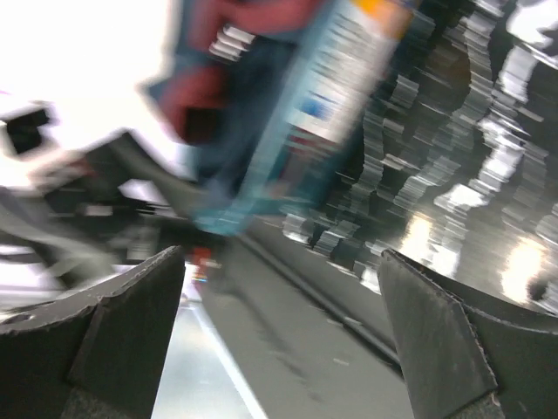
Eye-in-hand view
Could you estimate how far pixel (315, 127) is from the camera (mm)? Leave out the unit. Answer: 245
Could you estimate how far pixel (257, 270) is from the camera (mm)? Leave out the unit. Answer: 387
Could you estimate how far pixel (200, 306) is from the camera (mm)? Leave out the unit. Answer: 501
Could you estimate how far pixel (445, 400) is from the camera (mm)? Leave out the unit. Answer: 89
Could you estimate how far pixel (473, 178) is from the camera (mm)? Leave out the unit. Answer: 199
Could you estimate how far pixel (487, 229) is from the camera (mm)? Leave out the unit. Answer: 187
